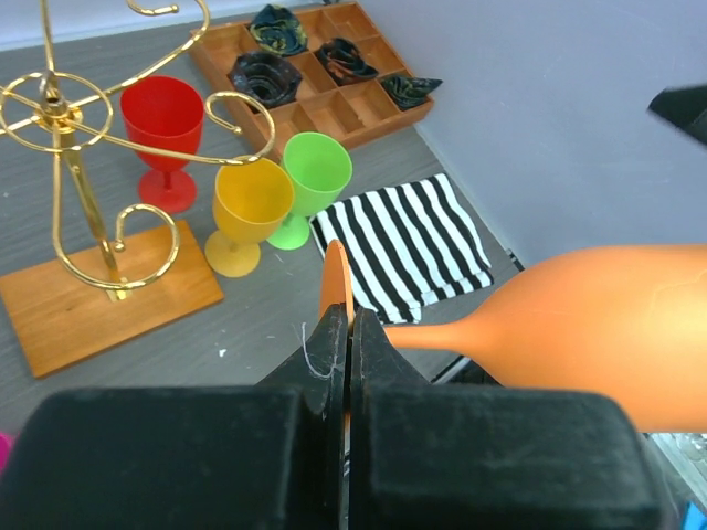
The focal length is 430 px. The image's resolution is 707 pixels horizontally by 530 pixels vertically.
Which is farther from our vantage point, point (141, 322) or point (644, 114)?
point (644, 114)

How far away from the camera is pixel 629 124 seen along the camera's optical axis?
60.8 centimetres

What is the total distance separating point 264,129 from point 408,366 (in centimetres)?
65.1

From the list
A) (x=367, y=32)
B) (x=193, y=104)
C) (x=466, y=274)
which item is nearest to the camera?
(x=193, y=104)

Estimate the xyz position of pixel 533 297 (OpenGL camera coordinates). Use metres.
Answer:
(0.068, -0.012, -0.165)

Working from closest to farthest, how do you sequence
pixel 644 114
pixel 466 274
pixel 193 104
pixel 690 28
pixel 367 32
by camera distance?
pixel 193 104 < pixel 690 28 < pixel 644 114 < pixel 466 274 < pixel 367 32

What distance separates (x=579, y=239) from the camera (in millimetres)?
743

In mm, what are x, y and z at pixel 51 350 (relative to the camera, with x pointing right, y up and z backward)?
(-323, -89, -456)

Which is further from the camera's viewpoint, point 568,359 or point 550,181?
point 550,181

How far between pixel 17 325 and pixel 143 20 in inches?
20.25

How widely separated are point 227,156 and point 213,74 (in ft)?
0.443

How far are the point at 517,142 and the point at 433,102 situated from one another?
0.172 m

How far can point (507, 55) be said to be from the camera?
69.1 centimetres

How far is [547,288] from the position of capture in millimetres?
164

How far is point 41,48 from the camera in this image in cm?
60.5

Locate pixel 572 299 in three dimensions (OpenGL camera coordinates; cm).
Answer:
(8.0, -1.2, -15.6)

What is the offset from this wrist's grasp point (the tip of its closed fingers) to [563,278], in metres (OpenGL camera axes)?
(0.082, 0.012, -0.014)

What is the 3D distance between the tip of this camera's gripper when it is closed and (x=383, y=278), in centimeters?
51.2

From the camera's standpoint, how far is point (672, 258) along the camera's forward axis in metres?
0.157

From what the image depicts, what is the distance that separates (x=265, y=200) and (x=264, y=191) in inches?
0.45

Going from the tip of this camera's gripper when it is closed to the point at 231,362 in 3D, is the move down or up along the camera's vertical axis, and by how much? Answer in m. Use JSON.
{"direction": "down", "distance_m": 0.103}

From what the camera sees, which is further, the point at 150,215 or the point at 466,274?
the point at 466,274

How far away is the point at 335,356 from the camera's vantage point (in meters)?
0.098

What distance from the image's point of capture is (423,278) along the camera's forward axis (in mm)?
686

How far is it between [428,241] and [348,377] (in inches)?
25.30

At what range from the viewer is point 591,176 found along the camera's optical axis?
68.0 centimetres

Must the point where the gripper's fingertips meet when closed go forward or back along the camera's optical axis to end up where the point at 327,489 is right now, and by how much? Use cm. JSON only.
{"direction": "back", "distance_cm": 8.6}
